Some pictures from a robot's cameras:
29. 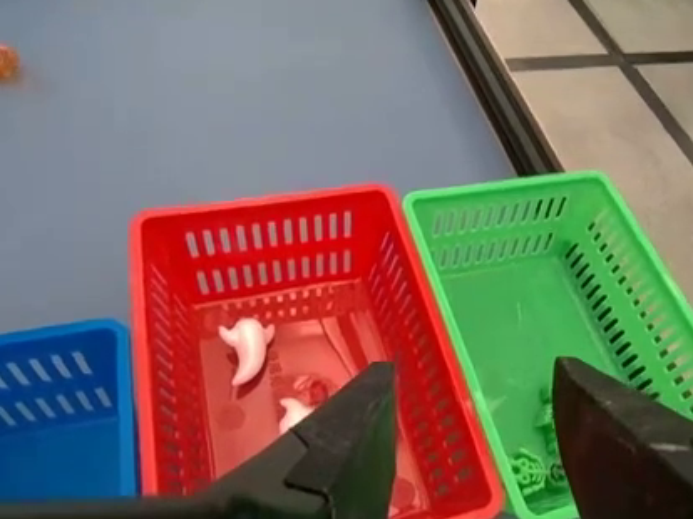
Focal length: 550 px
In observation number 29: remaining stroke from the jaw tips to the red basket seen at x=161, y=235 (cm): 12.9
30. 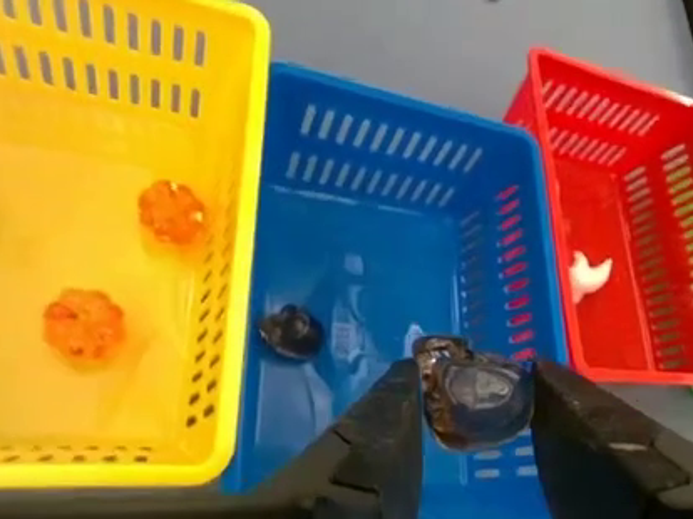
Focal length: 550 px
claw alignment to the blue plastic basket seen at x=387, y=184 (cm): left: 2.4, then up: 1.9
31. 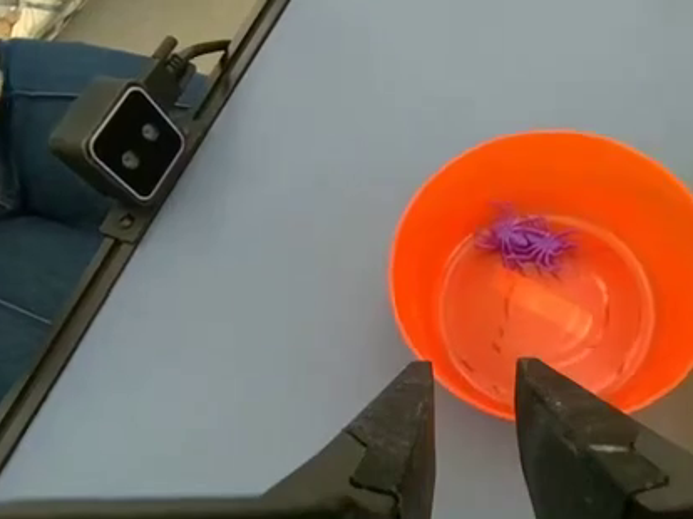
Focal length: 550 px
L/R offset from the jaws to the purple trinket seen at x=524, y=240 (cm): right: 3.7
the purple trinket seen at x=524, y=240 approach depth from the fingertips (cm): 14.0
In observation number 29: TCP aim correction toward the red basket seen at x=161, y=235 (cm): left: 11.9, then up: 0.1
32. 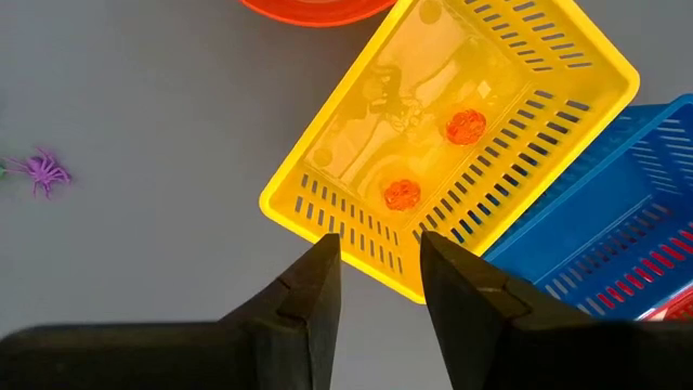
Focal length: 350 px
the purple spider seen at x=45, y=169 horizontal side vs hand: left
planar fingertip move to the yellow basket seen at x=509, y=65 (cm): right: 8.6, then up: 5.5
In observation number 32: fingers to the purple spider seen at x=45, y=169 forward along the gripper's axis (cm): 10.0
